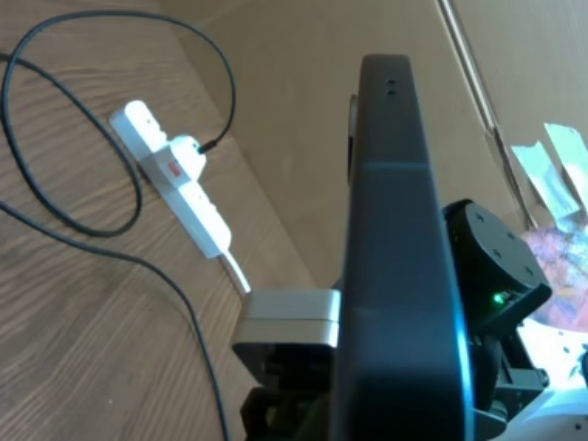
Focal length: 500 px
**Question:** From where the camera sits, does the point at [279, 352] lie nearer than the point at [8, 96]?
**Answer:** Yes

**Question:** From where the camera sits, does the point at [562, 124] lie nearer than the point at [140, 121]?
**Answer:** No

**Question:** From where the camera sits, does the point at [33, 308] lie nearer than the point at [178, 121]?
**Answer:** Yes

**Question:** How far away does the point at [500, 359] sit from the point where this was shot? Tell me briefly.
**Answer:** Roughly 29.7 centimetres.

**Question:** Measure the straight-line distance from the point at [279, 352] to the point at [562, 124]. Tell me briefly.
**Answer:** 86.8 centimetres or so.

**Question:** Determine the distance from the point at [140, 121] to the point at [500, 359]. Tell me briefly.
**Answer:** roughly 47.3 centimetres

